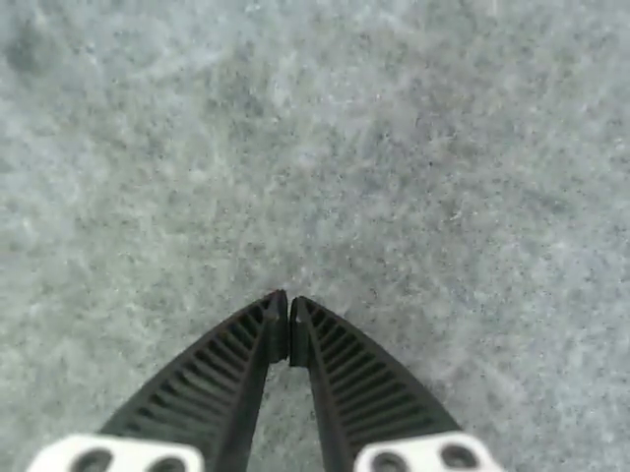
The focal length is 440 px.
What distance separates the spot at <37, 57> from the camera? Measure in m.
0.125 metres
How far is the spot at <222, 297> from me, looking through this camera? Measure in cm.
12.9 centimetres
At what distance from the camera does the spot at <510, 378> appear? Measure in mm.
141 millimetres
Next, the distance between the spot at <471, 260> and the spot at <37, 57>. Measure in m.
0.141 metres
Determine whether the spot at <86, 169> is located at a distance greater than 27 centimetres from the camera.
no
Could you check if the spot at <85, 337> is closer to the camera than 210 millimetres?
yes
